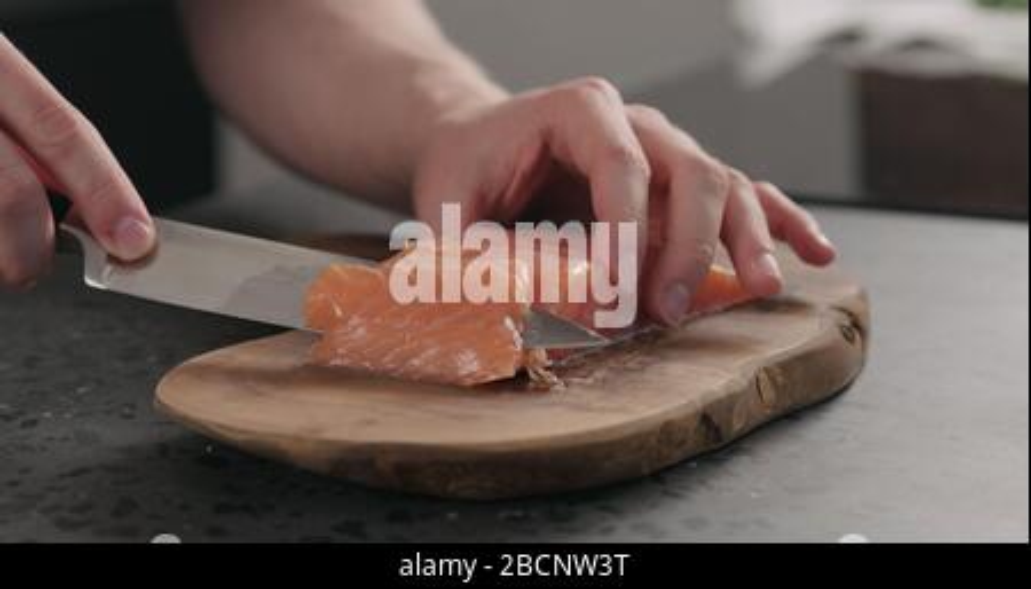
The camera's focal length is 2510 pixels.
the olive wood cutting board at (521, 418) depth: 78.1cm
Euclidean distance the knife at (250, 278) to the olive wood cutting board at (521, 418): 14.3cm
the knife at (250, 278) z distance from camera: 87.8cm
